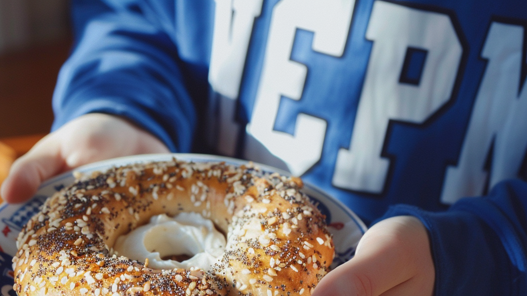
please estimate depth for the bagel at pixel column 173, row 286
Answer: 37.4 centimeters
